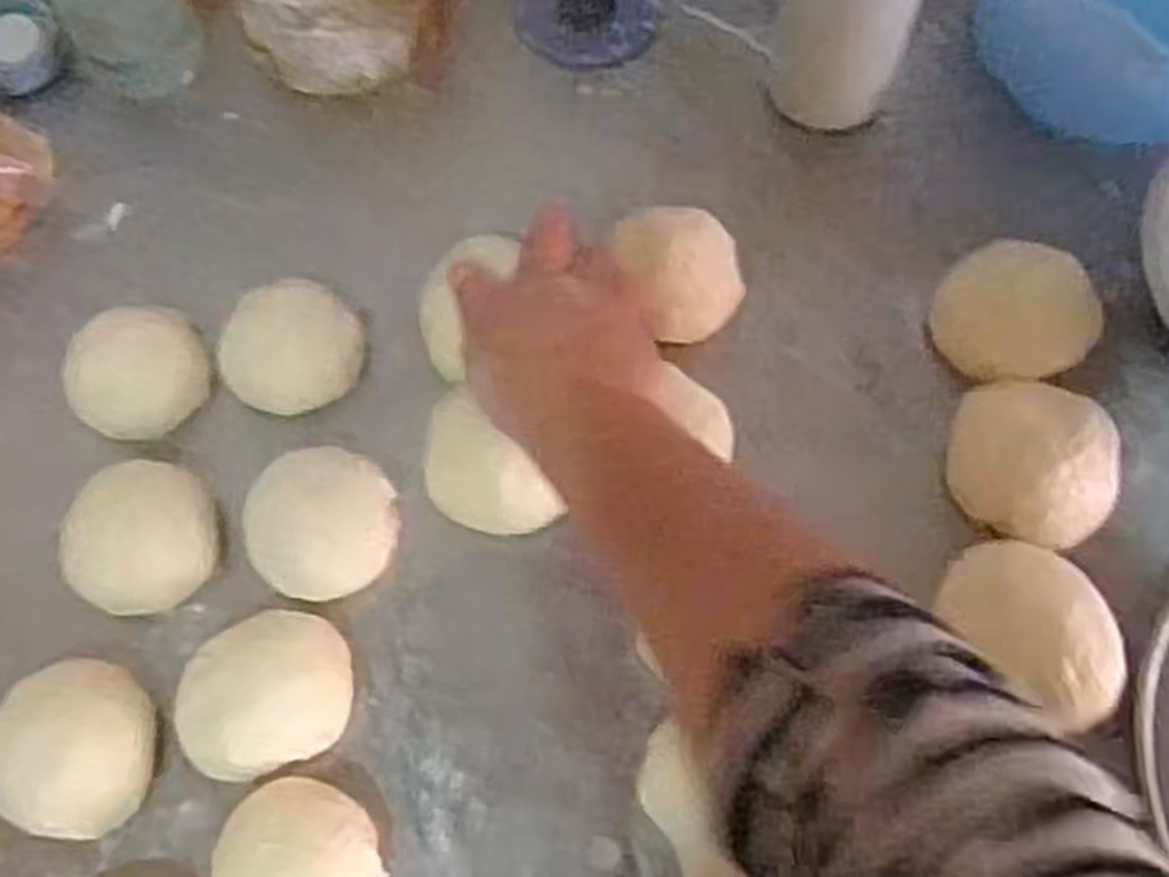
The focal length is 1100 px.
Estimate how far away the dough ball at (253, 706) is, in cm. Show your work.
Opposite edges: (175, 695), (354, 695)
Actual span ~ 7.4 cm
Span in pixels = 354 - 175 = 179 px
Depth = focal length * actual span / span in pixels = 1100 * 7.4 / 179 = 45.5 cm
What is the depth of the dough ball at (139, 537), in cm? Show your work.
Opposite edges: (57, 538), (220, 537)
Actual span ~ 7.3 cm
Span in pixels = sqrt((220 - 57)**2 + (538 - 537)**2) = 163 px
Depth = focal length * actual span / span in pixels = 1100 * 7.3 / 163 = 49.3 cm
